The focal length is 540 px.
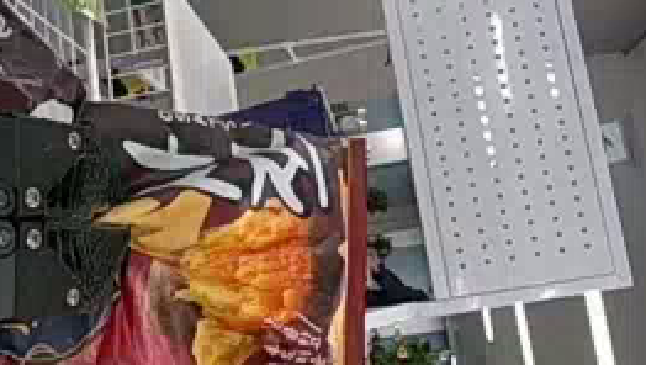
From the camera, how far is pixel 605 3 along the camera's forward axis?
240.6 cm

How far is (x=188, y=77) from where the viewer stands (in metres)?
1.38

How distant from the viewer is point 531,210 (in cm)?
53.3

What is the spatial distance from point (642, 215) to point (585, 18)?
1217 millimetres

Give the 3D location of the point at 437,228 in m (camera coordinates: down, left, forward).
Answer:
(0.046, -0.114, 0.539)

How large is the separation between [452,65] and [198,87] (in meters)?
0.99

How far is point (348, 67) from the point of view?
2.64 meters

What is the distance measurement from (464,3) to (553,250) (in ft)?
0.91

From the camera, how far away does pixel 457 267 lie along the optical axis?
20.80 inches

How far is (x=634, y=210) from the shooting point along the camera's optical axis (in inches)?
122.43

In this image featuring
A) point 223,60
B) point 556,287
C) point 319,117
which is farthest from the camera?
point 223,60

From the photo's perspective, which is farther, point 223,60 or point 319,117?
point 223,60

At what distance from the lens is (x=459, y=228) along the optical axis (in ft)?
1.76

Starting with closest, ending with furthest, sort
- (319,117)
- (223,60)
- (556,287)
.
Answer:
1. (556,287)
2. (319,117)
3. (223,60)

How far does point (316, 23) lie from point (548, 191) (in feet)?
6.58

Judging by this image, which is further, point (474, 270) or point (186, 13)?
point (186, 13)

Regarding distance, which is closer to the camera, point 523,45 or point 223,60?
point 523,45

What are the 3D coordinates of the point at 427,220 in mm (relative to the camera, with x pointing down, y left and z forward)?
(39, -105, 541)

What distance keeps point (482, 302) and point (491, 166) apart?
136 millimetres

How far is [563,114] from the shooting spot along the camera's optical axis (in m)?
0.56

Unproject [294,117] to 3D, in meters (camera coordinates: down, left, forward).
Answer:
(-0.166, 0.074, 1.388)

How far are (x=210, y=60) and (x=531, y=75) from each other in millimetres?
1183

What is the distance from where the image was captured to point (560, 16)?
587 millimetres
